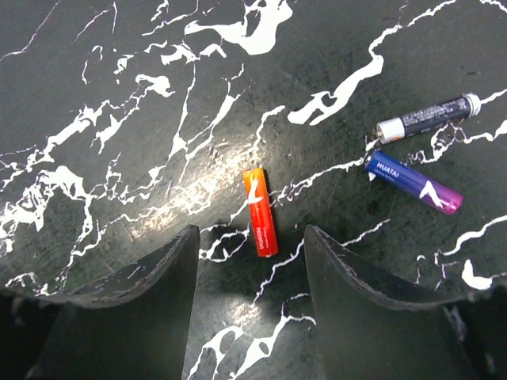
### What's the horizontal offset of the orange-red battery from the tool tip in this view? (Unit: millimeters) No need to be exact. Write numbers in words.
Five millimetres right.

